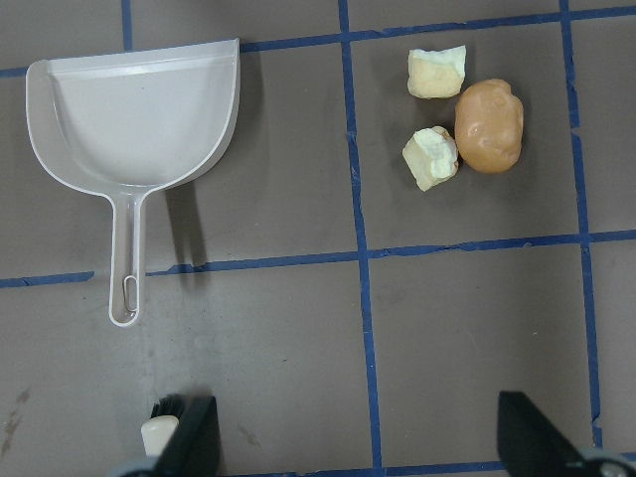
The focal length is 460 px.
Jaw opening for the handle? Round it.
0.03 metres
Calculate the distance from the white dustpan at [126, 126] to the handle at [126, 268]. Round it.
0.17 metres
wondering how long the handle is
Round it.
0.13 metres
